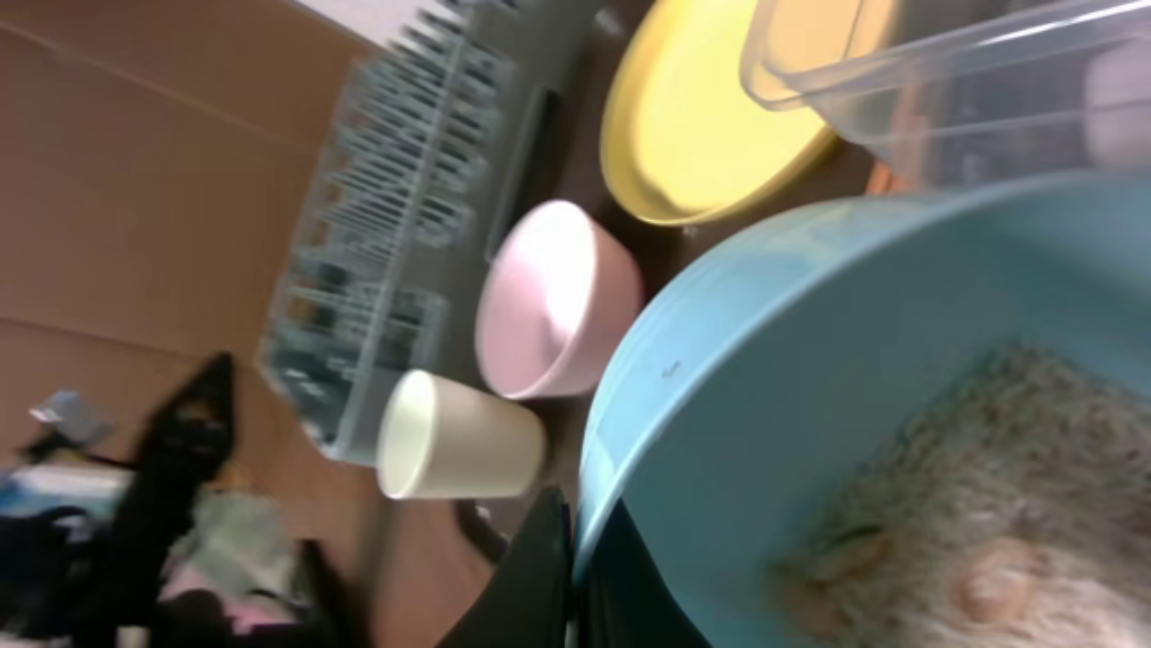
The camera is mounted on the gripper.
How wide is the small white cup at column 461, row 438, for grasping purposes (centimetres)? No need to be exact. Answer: 7 centimetres
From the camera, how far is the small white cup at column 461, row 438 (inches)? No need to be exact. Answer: 13 inches
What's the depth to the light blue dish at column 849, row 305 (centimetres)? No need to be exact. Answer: 12 centimetres
